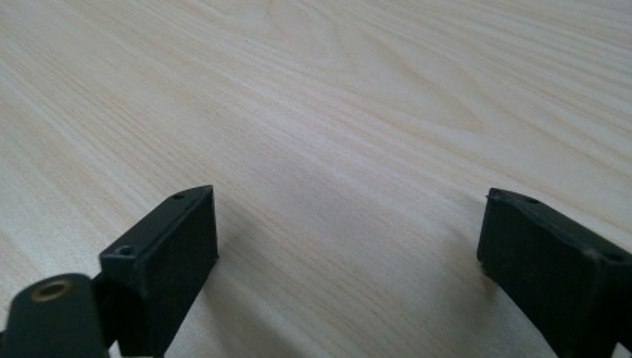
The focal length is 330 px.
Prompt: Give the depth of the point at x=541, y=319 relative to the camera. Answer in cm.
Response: About 7cm from the camera.

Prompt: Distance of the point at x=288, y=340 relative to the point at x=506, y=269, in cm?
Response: approx 6cm

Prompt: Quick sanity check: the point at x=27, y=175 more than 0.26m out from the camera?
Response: no

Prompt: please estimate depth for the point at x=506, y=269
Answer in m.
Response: 0.08m.

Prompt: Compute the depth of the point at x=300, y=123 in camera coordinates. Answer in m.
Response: It's about 0.13m away.

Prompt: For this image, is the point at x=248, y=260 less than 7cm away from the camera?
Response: no

